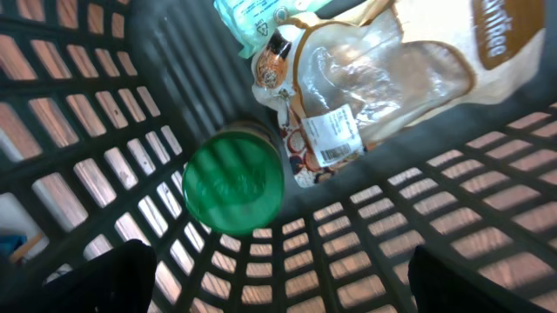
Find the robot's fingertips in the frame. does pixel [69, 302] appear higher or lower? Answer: Pixel [69, 302] is lower in the frame.
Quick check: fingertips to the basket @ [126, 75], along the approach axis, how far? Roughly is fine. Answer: The basket @ [126, 75]: 14 centimetres.
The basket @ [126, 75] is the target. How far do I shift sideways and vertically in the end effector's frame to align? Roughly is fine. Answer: It's 11 centimetres to the left and 4 centimetres up.
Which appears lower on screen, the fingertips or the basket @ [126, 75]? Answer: The fingertips are lower in the frame.
